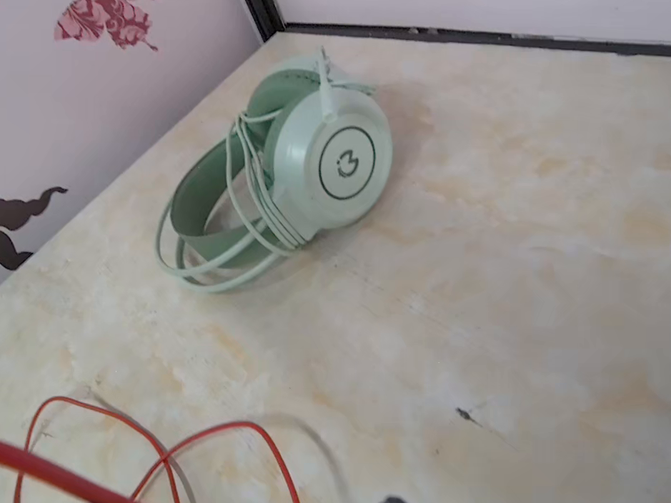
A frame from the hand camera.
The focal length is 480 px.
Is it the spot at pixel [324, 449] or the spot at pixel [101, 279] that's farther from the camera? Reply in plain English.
In this photo, of the spot at pixel [324, 449] and the spot at pixel [101, 279], the more distant one is the spot at pixel [101, 279].
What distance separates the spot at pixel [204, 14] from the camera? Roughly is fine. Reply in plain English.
The image puts the spot at pixel [204, 14] at a depth of 0.70 metres.
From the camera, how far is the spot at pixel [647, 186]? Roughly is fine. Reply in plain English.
From where the picture was taken, the spot at pixel [647, 186] is about 0.34 metres away.
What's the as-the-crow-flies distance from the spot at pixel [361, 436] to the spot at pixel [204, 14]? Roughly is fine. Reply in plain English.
As the crow flies, the spot at pixel [361, 436] to the spot at pixel [204, 14] is 0.63 metres.
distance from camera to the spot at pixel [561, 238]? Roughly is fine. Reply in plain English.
The z-distance from the camera to the spot at pixel [561, 238] is 0.33 metres.
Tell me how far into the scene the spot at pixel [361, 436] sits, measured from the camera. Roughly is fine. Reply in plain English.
The distance between the lens and the spot at pixel [361, 436] is 0.29 metres.
